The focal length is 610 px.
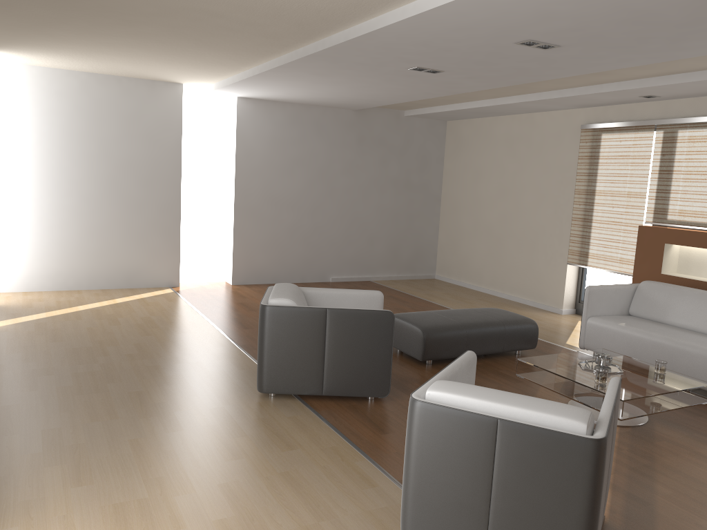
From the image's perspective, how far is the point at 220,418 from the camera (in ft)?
12.5

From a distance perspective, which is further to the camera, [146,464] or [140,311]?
[140,311]

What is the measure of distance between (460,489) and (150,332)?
4069mm

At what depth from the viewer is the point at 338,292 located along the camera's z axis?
188 inches

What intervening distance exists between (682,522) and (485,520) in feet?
3.93

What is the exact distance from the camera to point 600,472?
2.17 meters

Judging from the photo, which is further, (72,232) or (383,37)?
(72,232)

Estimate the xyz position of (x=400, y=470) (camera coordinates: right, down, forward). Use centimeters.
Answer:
(25, 109, 326)

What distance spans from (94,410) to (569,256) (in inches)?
225

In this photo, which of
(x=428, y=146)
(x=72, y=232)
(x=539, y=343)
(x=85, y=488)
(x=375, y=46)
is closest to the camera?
(x=85, y=488)

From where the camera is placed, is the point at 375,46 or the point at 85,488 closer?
the point at 85,488

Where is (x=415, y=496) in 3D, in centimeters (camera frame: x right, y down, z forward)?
(25, 94, 248)

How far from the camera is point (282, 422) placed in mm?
3798

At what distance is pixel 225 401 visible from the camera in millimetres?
4102

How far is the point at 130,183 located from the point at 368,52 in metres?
4.05

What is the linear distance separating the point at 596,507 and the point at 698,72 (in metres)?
4.44

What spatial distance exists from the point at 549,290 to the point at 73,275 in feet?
19.4

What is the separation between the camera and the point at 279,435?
11.8 ft

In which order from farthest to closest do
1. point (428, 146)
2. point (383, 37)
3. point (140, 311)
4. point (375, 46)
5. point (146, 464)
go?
point (428, 146), point (140, 311), point (375, 46), point (383, 37), point (146, 464)

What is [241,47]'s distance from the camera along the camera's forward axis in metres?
5.30

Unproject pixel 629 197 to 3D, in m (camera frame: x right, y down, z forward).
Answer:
(3.03, -0.75, 6.73)

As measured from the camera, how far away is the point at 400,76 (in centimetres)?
584

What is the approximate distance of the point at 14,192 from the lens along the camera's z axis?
7.00 metres
